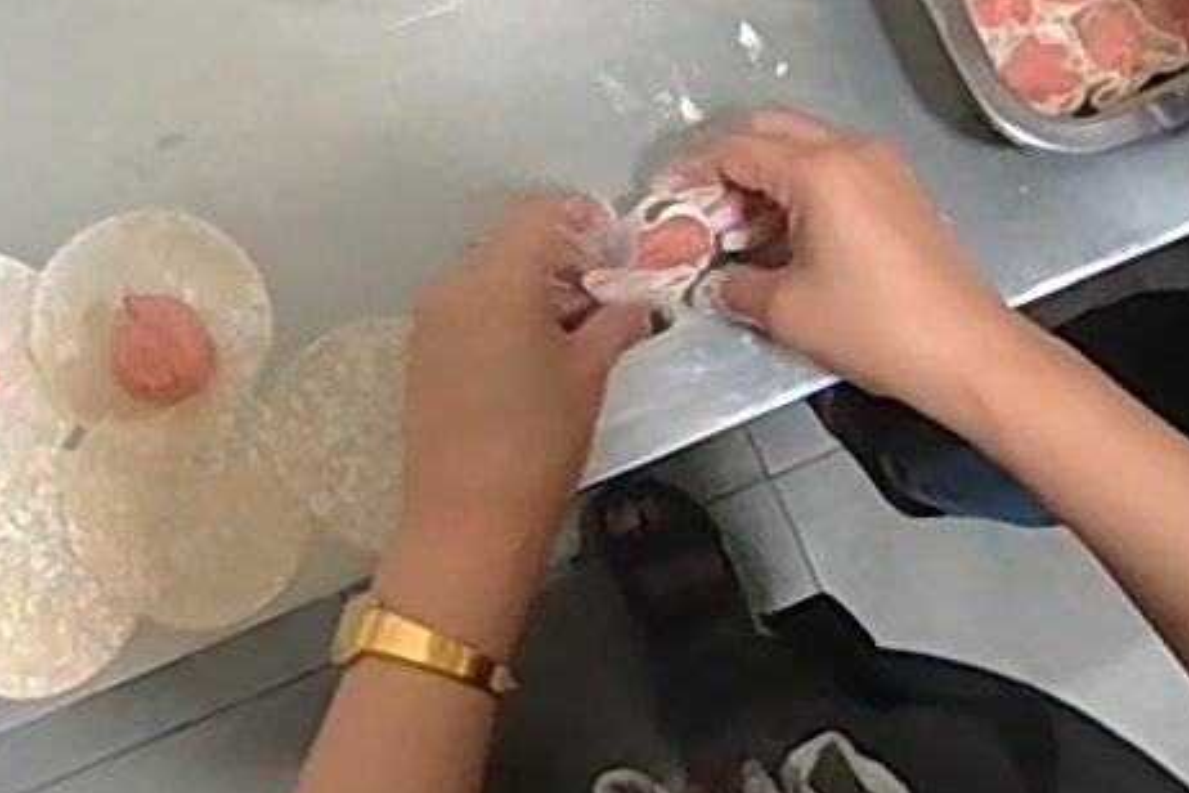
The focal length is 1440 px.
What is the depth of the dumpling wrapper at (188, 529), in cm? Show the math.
Opposite edges: (66, 514), (310, 514)
Real size ≈ 8.7 cm
Size in the image = 310 − 66 = 244 px
Distance = focal length × real size ÷ size in the image = 1440 × 8.7 ÷ 244 = 51.3 cm
